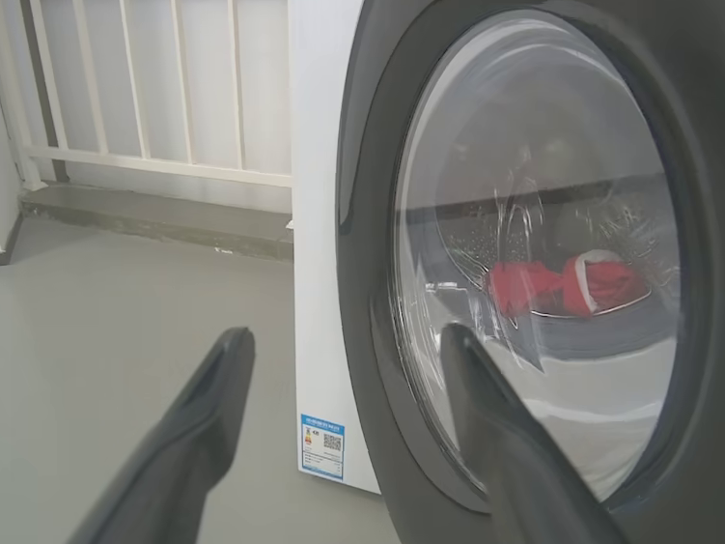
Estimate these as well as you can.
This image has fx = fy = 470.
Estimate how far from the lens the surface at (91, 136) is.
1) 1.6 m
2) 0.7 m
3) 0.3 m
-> 1
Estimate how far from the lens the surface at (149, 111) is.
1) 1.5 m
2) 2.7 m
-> 1
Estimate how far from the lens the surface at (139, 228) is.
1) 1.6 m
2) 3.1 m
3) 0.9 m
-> 1
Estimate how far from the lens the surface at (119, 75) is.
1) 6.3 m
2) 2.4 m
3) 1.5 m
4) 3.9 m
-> 3
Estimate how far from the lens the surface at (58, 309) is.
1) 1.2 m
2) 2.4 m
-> 1
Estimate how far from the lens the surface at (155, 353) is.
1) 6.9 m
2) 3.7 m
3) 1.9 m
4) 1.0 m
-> 4
